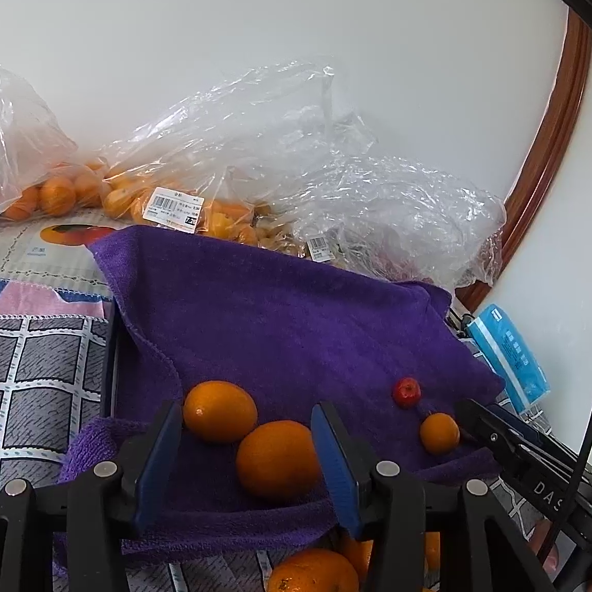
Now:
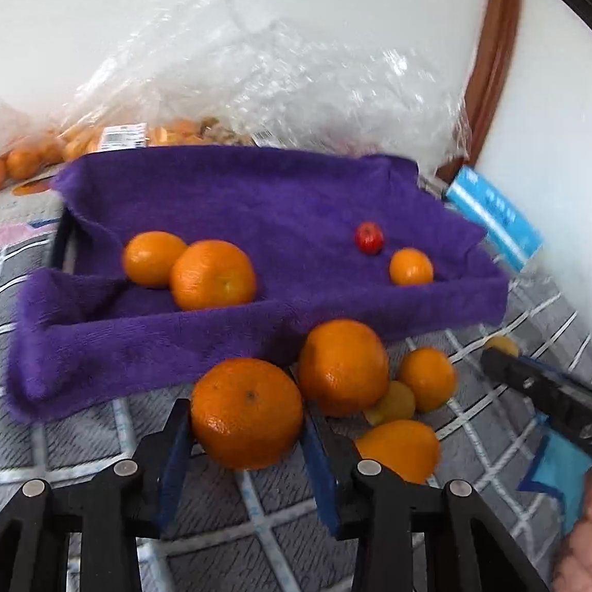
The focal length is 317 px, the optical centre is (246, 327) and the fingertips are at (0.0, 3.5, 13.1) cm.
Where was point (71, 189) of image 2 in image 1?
[121, 278]
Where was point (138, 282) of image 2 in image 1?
[195, 435]
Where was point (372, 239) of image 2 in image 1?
[410, 396]
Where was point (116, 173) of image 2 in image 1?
[168, 260]
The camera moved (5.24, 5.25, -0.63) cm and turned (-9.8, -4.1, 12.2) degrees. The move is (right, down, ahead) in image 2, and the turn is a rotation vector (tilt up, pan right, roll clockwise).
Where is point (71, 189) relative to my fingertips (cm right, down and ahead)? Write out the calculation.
In image 1: (121, 278)
Lens distortion: too large to triangulate
Depth ≈ 17.7 cm
Right of the camera ≈ -11.9 cm
Down from the camera ≈ -9.5 cm
From the fingertips = (right, down, depth) − fingertips = (-11.9, -9.5, 17.7) − (0.0, 3.5, 13.1) = (-11.9, -13.0, 4.6) cm
Between the fingers? no
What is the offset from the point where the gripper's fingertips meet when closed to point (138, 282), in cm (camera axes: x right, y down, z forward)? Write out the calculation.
In image 1: (195, 435)
Lens distortion: small
Corrected for the turn = (195, 435) rotated by (9.8, 4.1, -12.2) degrees = (237, 383)
Parallax in y = 383 − 282 = 101 px
Pixels from centre = 383 − 327 = 56 px
Depth = (focal length × move down − pixels from centre × move ahead) / parallax = (317 × 5.25 − 56 × (-0.63)) / 101 = (1664.25 − (-35.28)) / 101 = 1699.53 / 101 = 16.8 cm
Right of the camera ≈ -6.0 cm
Down from the camera ≈ -2.5 cm
From the fingertips = (right, down, depth) − fingertips = (-6.0, -2.5, 16.8) − (0.0, 3.5, 13.1) = (-6.0, -6.0, 3.7) cm
Between the fingers? no
